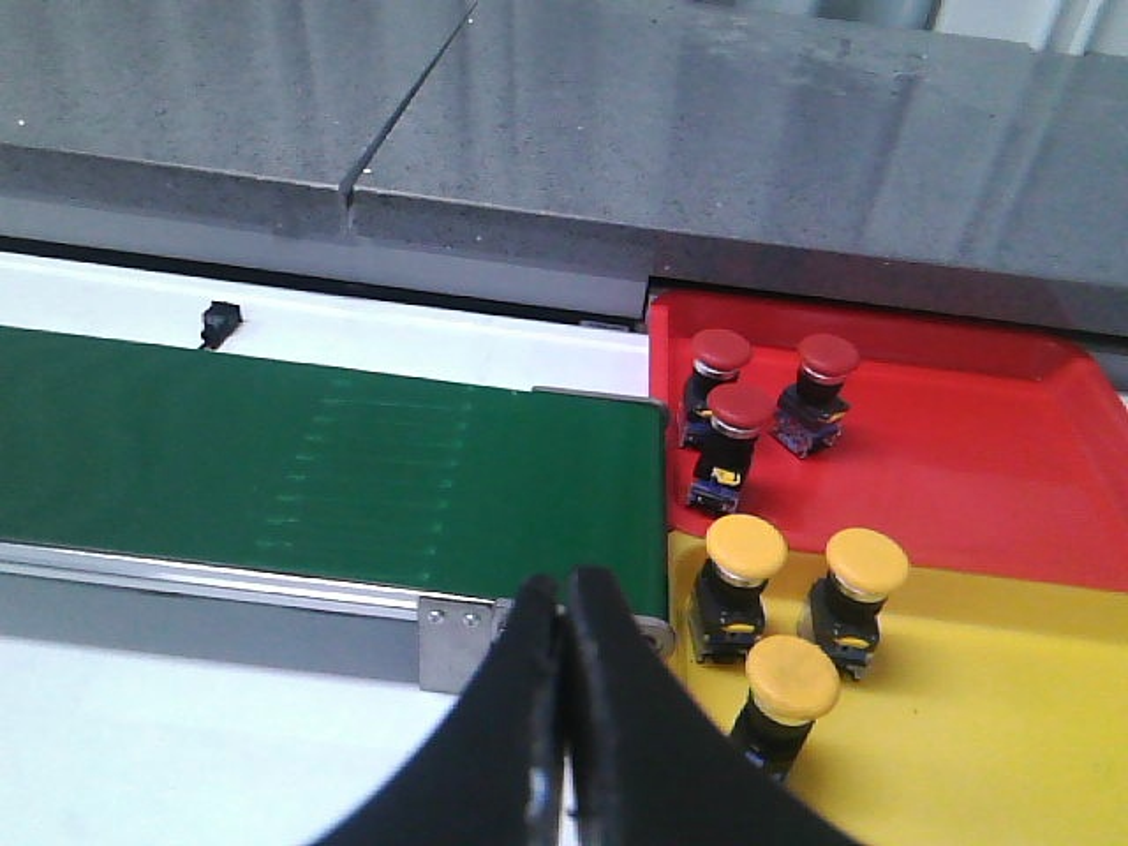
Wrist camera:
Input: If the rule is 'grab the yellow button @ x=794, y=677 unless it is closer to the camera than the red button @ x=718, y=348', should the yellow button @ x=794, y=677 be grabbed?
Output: no
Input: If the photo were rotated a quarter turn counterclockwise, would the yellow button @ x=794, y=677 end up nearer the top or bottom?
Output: top
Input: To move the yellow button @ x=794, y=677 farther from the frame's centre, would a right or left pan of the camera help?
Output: left
